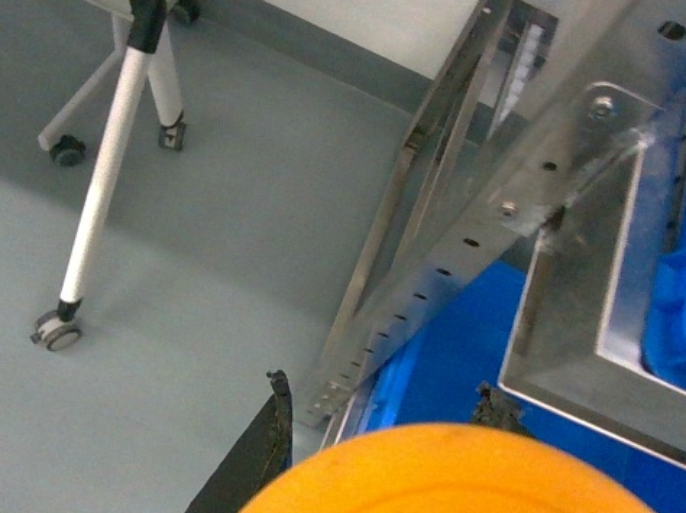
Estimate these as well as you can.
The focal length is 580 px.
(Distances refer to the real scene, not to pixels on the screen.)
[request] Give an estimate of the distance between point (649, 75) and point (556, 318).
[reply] 135 mm
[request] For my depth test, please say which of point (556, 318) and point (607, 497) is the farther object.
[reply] Point (556, 318)
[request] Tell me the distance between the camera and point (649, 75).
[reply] 306 mm
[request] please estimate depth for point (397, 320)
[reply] 568 mm
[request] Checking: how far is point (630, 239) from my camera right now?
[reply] 300 mm
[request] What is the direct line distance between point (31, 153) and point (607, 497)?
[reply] 1206 mm
